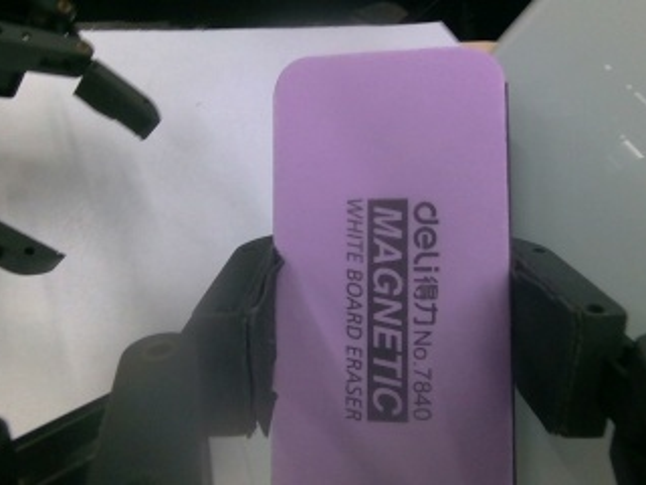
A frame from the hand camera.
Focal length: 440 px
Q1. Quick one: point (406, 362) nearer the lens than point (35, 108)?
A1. yes

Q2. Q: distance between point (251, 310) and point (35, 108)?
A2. It's about 304 millimetres.

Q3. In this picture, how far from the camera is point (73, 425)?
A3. Depth: 65 millimetres.

